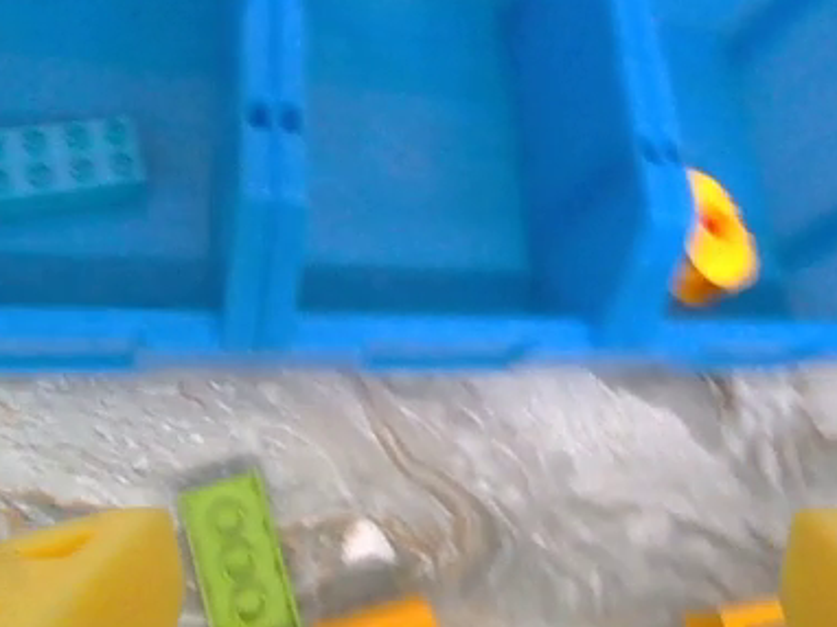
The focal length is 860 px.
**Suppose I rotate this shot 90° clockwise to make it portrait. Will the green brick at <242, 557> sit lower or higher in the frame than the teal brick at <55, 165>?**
lower

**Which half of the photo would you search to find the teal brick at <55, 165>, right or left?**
left

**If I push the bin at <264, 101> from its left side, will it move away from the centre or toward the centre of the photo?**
toward the centre

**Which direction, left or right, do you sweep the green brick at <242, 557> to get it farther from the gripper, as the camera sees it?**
left

